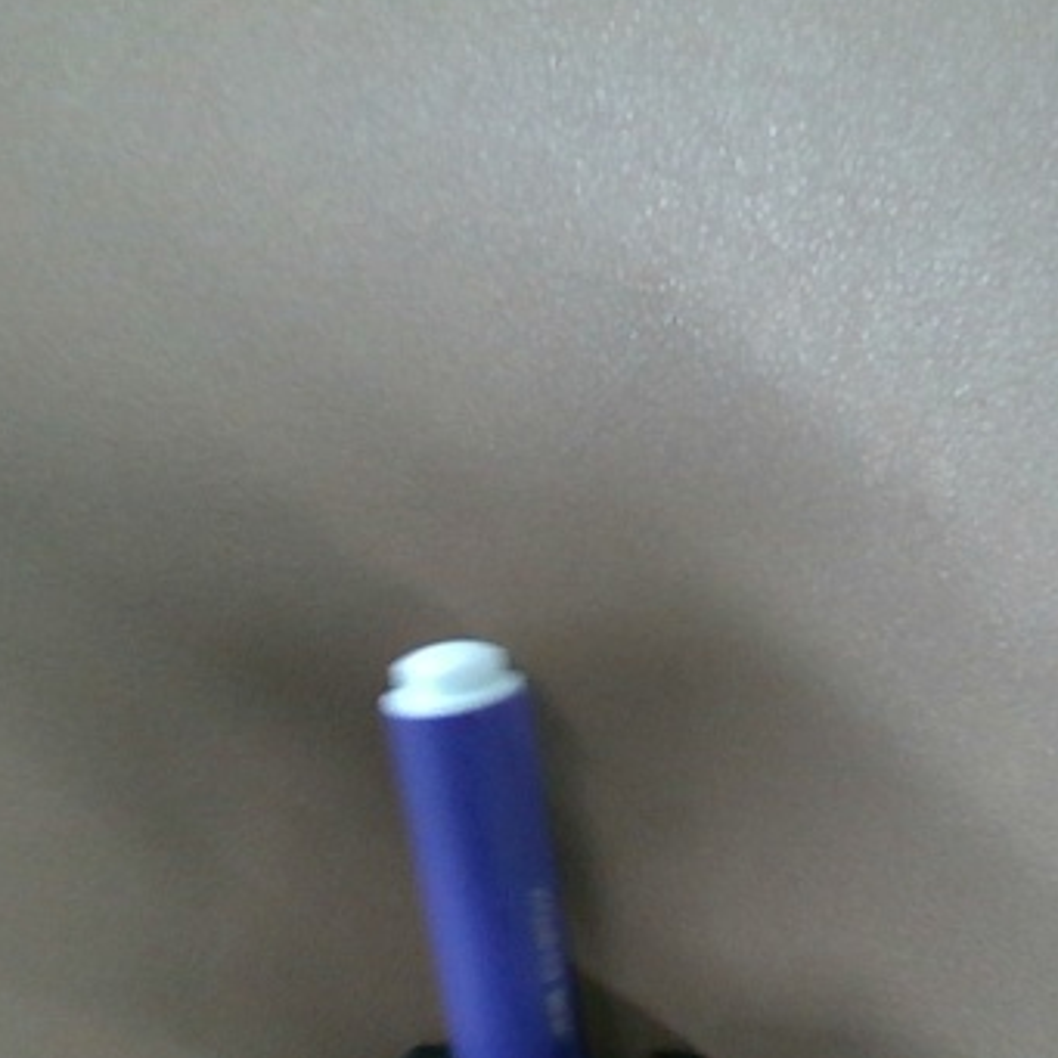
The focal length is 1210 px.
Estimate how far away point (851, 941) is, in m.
0.15
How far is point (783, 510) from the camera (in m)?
0.14
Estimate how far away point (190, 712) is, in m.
0.14
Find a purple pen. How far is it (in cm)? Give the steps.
Location: (460, 702)
Endpoints: (452, 1035), (574, 1014)
Apparent span = sqrt((574 - 452)^2 + (1035 - 1014)^2) = 124 px
Physical span ≈ 1.4 cm
Depth = focal length * physical span / apparent span = 1210 * 1.4 / 124 = 13.7 cm
